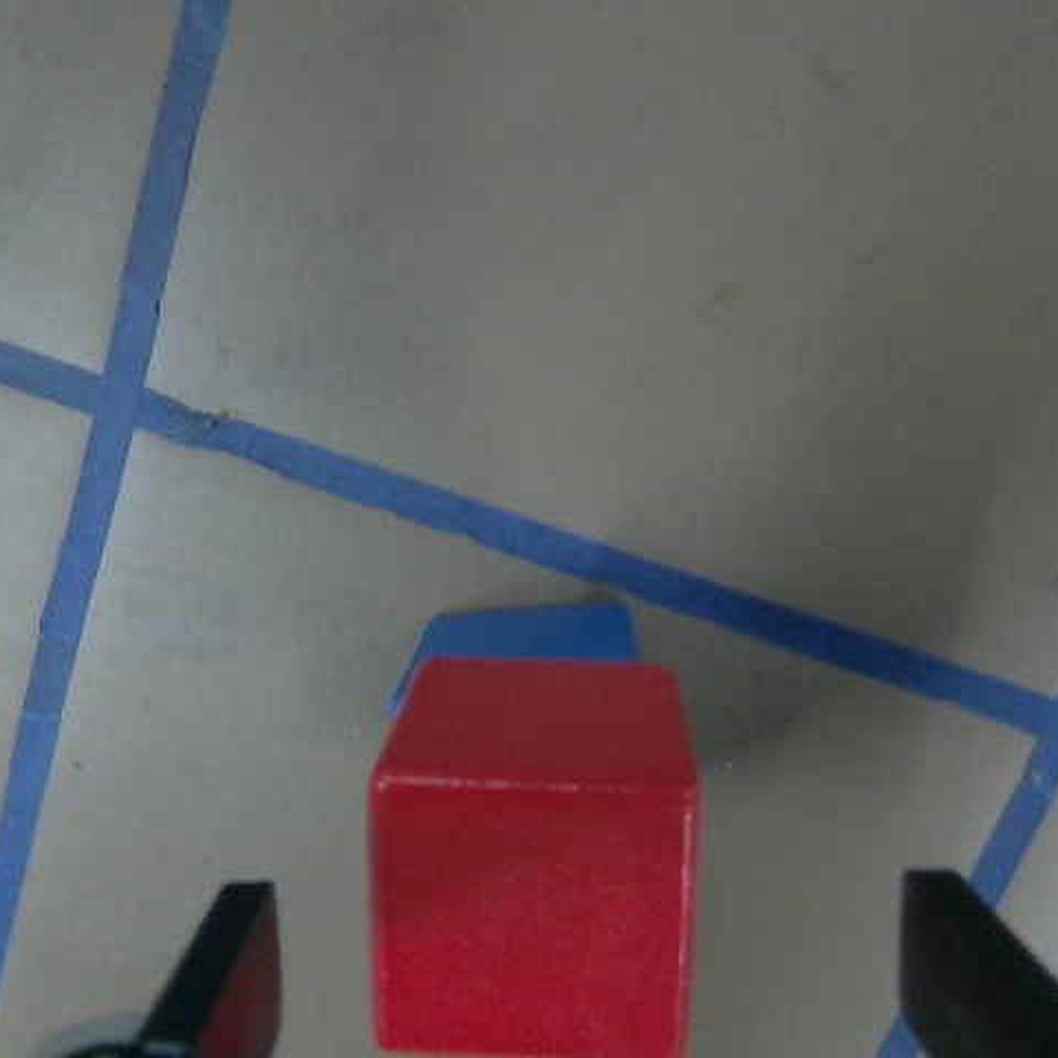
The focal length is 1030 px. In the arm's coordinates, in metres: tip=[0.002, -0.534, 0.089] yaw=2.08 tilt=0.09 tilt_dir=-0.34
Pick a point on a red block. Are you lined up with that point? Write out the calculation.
Red block: at (534, 783)
Going straight down, the gripper lands at: (582, 898)
Gap right in the picture ≈ -0.007 m
Gap up in the picture ≈ 0.023 m
Picture right, in the arm's axes = (cos(yaw), sin(yaw)) = (cos(2.08), sin(2.08)) = (-0.487, 0.873)
Picture up, in the arm's axes = (-sin(yaw), cos(yaw)) = (-0.873, -0.487)
Move = gap right × picture right + gap up × picture up = -0.007 × (-0.487, 0.873) + 0.023 × (-0.873, -0.487) = (-0.017, -0.017) m
Target = tip + move = (0.002, -0.534) + (-0.017, -0.017) = (-0.015, -0.551) m
Distance to move = √((-0.017)² + (-0.017)²) = 0.024 m
Lined up (within 0.02 m)? 0.024 ≥ 0.02, so no
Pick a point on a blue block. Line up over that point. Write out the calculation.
Blue block: at (583, 629)
Going straight down, the gripper lands at: (582, 898)
Gap right in the picture ≈ 0.001 m
Gap up in the picture ≈ 0.024 m
Picture right, in the arm's axes = (cos(yaw), sin(yaw)) = (cos(2.08), sin(2.08)) = (-0.487, 0.873)
Picture up, in the arm's axes = (-sin(yaw), cos(yaw)) = (-0.873, -0.487)
Move = gap right × picture right + gap up × picture up = 0.001 × (-0.487, 0.873) + 0.024 × (-0.873, -0.487) = (-0.021, -0.011) m
Target = tip + move = (0.002, -0.534) + (-0.021, -0.011) = (-0.019, -0.545) m
Distance to move = √((-0.021)² + (-0.011)²) = 0.024 m
Lined up before the move (within 0.02 m)? 0.024 ≥ 0.02, so no
